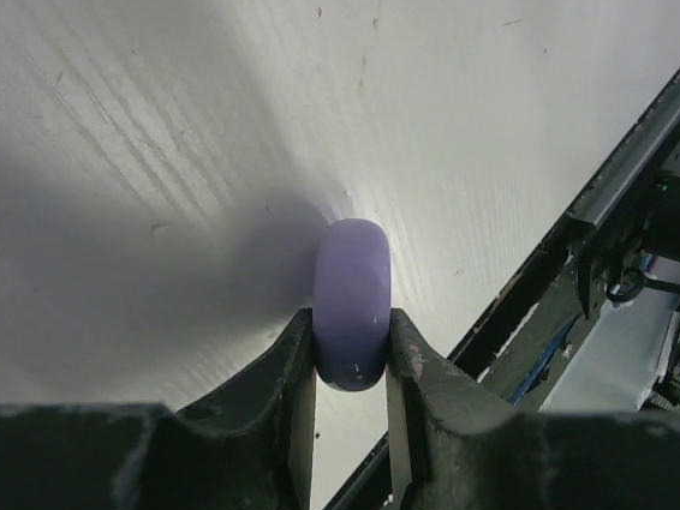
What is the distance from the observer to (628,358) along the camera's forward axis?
1.818 ft

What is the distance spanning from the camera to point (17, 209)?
0.09m

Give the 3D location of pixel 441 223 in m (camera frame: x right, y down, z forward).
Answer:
(0.042, -0.013, 0.191)

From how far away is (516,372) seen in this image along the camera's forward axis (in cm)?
30.1

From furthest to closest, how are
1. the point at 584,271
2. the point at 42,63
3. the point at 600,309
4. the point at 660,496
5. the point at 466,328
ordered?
1. the point at 600,309
2. the point at 584,271
3. the point at 466,328
4. the point at 42,63
5. the point at 660,496

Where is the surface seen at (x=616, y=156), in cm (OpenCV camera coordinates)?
(20.1, -7.1, 33.0)

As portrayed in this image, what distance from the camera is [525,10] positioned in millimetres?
182

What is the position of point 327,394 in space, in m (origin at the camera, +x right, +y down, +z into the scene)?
(-0.005, 0.053, 0.177)

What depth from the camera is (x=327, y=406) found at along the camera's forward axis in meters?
0.18

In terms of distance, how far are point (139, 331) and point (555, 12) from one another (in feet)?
0.67

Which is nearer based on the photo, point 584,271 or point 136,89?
point 136,89

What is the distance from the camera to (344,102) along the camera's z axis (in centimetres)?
13.6

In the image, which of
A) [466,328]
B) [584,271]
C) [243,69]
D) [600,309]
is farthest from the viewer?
[600,309]

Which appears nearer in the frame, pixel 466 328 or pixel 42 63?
pixel 42 63

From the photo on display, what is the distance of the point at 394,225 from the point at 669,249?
0.942 feet

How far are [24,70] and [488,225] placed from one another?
0.18 meters

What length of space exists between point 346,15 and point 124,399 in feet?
0.38

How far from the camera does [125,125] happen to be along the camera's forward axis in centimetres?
9.9

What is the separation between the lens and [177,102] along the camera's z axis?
104 mm

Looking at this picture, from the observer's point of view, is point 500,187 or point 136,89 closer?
point 136,89

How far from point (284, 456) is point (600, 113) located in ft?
0.90

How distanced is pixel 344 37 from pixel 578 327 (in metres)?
0.30

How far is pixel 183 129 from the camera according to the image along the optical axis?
10.7cm
